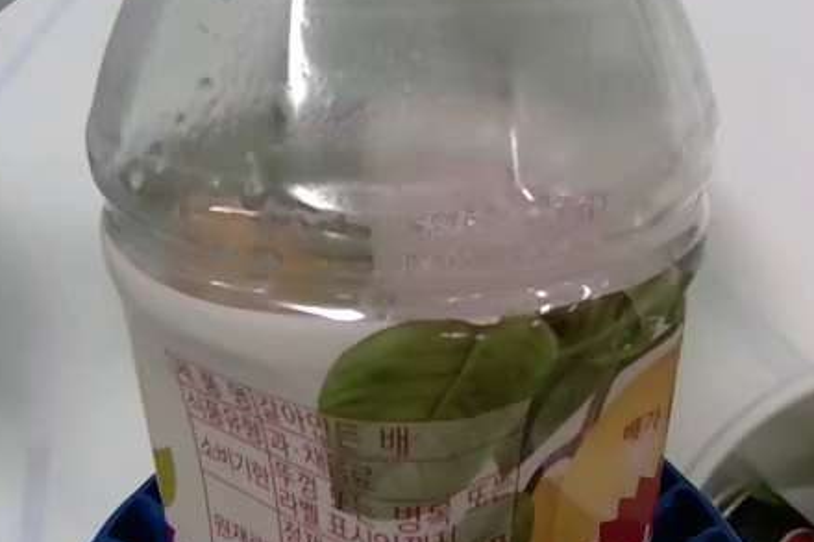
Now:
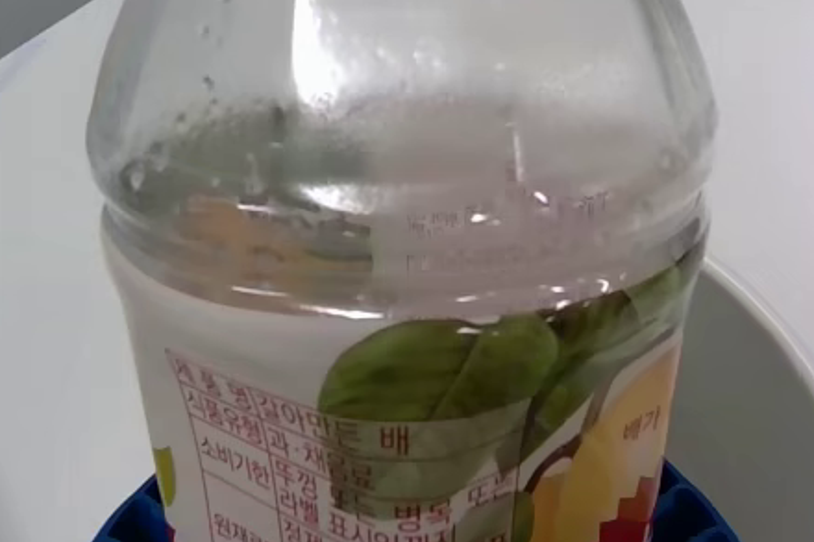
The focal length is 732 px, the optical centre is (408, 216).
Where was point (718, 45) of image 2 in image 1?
out of view
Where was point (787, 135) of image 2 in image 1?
out of view
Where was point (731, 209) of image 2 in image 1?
[707, 1]
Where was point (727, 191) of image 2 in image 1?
out of view
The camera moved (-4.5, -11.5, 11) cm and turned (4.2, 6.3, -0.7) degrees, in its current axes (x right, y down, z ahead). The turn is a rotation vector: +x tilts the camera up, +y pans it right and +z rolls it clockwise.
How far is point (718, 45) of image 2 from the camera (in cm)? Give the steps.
In image 1: out of view, so can't triangulate
Estimated depth ≈ 53.7 cm
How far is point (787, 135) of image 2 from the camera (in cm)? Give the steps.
In image 1: out of view, so can't triangulate
Estimated depth ≈ 49.0 cm
